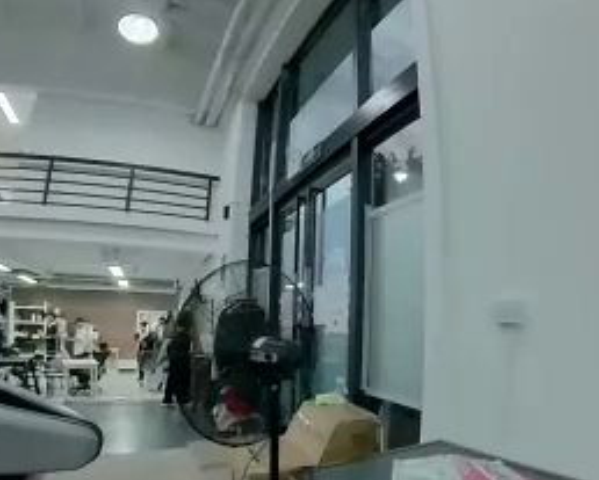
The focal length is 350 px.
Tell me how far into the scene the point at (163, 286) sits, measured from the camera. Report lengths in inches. ~265.3 in
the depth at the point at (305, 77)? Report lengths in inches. ~182.3 in
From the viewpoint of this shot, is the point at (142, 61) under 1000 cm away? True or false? true
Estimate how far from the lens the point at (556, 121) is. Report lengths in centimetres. ~97.9 cm
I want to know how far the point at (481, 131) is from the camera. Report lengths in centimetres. ~128.9 cm
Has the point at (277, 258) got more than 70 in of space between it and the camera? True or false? true
